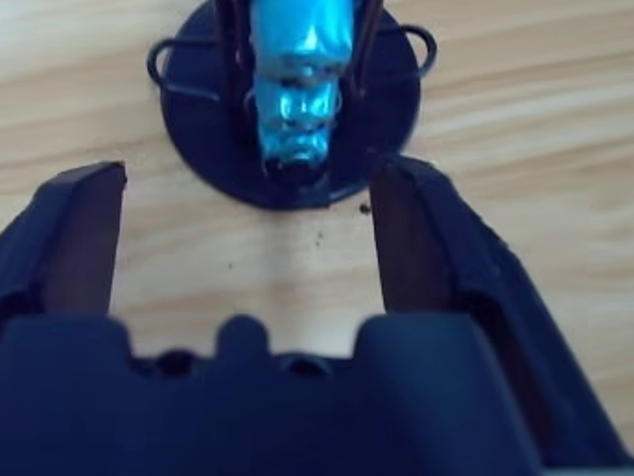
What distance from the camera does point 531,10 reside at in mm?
254

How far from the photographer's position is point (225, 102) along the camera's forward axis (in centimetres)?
21.1

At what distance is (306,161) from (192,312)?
7.5 centimetres

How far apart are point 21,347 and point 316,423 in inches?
1.22

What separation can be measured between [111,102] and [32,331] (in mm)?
195

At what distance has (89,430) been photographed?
0.160 ft

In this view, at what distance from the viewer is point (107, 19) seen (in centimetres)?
23.7

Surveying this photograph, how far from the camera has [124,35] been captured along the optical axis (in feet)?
0.774

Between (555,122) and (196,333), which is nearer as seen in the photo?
(196,333)

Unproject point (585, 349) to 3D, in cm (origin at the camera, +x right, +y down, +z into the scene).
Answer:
(9.9, 4.1, 22.3)

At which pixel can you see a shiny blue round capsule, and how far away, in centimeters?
(301, 56), 13.1 centimeters

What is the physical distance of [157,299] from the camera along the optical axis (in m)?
0.213

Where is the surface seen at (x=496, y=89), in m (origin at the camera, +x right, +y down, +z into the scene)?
(0.077, -0.065, 0.244)

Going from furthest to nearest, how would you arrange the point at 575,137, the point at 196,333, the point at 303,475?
the point at 575,137
the point at 196,333
the point at 303,475

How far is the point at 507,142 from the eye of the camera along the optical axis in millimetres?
239

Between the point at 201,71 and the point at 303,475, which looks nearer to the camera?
the point at 303,475

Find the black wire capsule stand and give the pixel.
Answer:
(290, 119)

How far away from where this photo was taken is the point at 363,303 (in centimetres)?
22.0

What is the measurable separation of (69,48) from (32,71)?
1.9 cm
